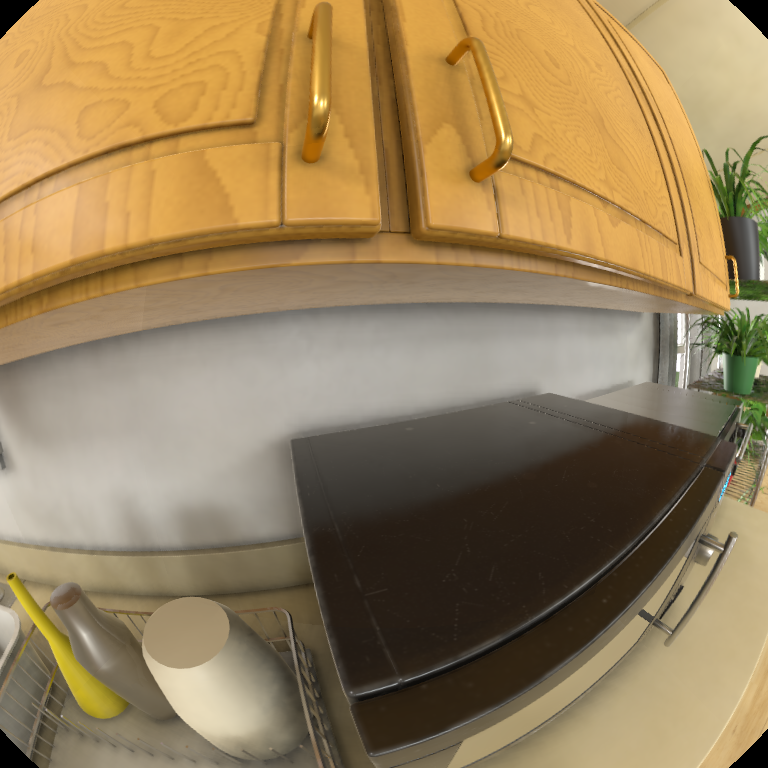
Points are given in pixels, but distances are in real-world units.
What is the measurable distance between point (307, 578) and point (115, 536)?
14.36 inches

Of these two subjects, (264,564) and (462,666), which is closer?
(462,666)

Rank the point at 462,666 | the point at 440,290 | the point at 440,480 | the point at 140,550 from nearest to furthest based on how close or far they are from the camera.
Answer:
the point at 462,666
the point at 440,480
the point at 440,290
the point at 140,550

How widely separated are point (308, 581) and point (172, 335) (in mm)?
464

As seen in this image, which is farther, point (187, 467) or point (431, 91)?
point (187, 467)

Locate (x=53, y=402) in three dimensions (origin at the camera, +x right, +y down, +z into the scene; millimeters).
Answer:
(-534, 30, 297)

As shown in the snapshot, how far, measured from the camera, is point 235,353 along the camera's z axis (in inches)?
15.70

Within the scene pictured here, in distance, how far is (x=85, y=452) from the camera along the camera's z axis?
1.077 feet

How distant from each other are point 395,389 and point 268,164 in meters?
0.40

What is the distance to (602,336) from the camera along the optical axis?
652 mm

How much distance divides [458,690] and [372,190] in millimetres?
226

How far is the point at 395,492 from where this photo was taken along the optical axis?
0.26 m

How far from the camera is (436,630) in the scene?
0.12 meters

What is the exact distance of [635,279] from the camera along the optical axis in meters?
0.24

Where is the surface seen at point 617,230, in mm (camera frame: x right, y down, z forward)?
(200, -131, 191)

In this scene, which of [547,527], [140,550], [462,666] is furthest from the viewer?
[140,550]

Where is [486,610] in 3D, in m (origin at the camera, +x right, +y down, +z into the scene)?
(0.053, 0.117, 0.125)

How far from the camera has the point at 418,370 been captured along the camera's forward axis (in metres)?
0.49

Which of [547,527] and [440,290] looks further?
[440,290]

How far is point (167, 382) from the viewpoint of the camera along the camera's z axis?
370 mm

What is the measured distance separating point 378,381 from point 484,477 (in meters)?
0.25

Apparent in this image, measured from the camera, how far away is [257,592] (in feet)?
1.44

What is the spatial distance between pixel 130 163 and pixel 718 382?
140.6 centimetres
